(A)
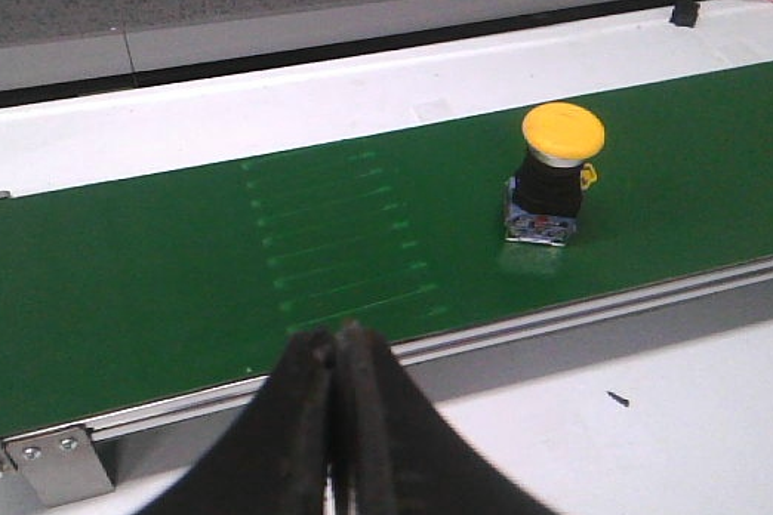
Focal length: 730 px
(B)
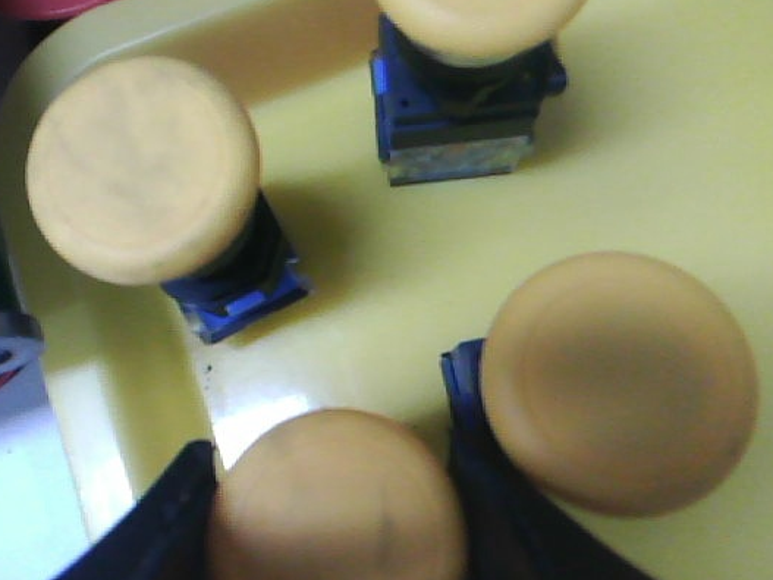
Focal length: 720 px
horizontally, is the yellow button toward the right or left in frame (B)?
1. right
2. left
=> 2
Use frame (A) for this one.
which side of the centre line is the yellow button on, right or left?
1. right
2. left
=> 1
